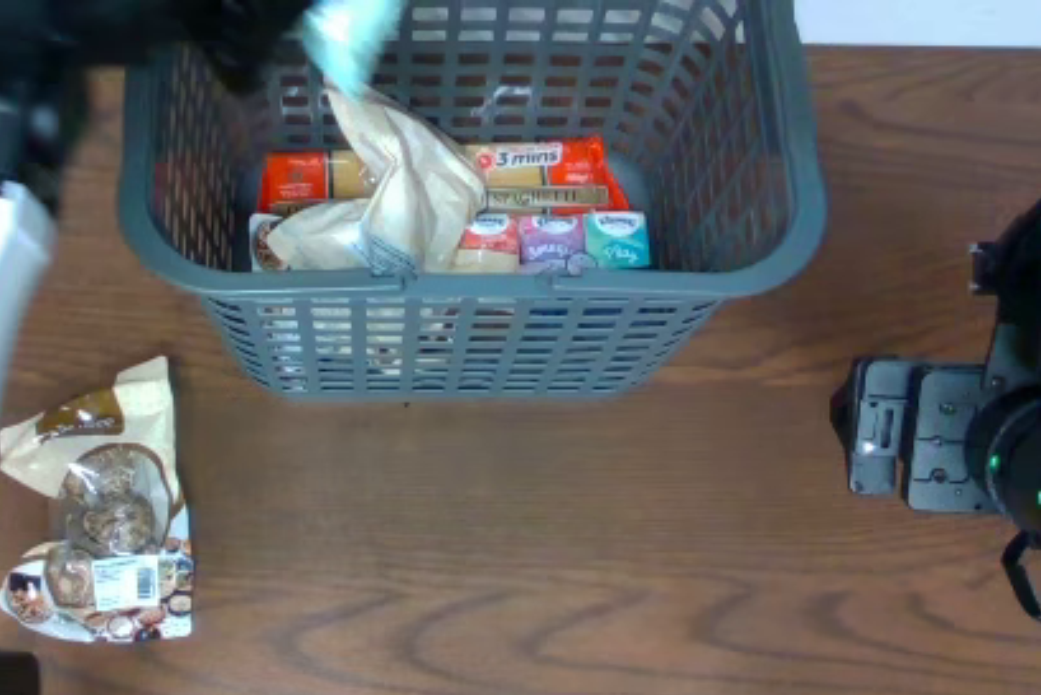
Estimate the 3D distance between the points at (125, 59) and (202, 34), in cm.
3.9
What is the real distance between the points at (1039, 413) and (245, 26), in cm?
37.6
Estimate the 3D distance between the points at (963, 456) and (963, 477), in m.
0.009
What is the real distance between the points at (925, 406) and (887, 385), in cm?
2.5
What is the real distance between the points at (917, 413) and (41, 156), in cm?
39.4
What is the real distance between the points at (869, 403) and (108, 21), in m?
0.39
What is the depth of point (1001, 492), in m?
0.48
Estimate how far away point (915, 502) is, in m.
0.53
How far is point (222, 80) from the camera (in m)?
0.57
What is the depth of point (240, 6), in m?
0.52
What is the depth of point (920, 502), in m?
0.53
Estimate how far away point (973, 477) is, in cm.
51.8
